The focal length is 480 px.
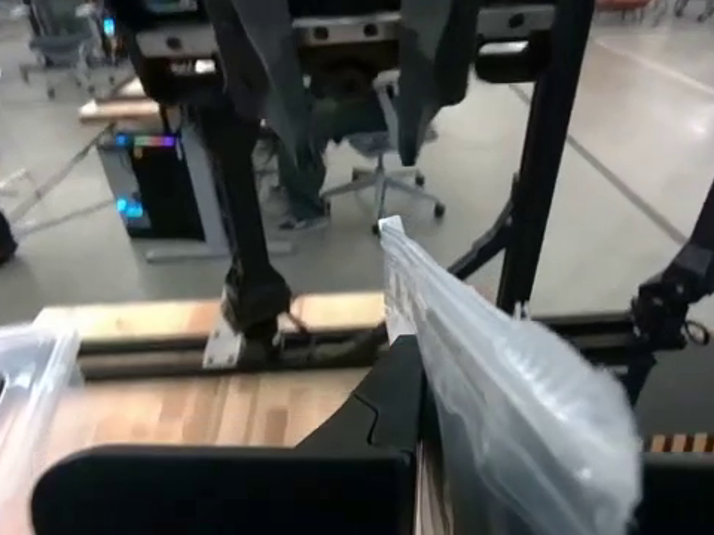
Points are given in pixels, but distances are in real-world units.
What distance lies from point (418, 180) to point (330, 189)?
1.821 ft

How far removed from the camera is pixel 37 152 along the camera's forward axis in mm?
3568

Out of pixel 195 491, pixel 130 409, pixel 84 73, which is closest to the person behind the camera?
pixel 195 491

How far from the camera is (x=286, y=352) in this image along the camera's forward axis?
2.390 ft

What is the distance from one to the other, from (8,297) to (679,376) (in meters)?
2.73

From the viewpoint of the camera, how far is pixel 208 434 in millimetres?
635

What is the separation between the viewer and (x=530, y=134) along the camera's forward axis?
0.53 metres

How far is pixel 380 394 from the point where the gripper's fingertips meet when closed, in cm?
3.8

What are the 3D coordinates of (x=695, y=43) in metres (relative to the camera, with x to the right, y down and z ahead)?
(3.809, -2.519, 5.285)

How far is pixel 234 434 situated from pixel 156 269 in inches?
73.14

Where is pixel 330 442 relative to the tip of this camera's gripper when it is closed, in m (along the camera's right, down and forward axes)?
(-0.016, 0.002, -0.050)

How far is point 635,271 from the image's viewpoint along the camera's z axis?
2214 mm

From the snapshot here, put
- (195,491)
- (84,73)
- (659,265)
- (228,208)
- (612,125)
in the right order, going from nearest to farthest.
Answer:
(195,491) → (228,208) → (659,265) → (612,125) → (84,73)

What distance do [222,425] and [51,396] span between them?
8.45 inches

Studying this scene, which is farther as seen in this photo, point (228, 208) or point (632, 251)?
point (632, 251)

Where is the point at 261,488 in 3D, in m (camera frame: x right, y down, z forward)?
(-0.007, 0.016, 0.034)

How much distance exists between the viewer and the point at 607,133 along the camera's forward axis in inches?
143.14

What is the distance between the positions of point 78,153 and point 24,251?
135.2 centimetres

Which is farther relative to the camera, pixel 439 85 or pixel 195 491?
pixel 439 85

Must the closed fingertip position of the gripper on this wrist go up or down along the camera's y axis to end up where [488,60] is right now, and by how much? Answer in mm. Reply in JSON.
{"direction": "up", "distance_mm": 108}

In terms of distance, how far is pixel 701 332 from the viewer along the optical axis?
725 mm

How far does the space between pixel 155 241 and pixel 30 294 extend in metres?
0.59

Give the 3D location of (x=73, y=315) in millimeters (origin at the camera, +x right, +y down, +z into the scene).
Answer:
(-483, 83, 829)

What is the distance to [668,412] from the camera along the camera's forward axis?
59.72 inches

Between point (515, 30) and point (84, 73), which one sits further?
point (84, 73)

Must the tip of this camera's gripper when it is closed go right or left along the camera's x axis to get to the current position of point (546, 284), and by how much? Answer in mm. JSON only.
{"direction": "right", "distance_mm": 845}

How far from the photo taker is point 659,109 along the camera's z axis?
4.03 m
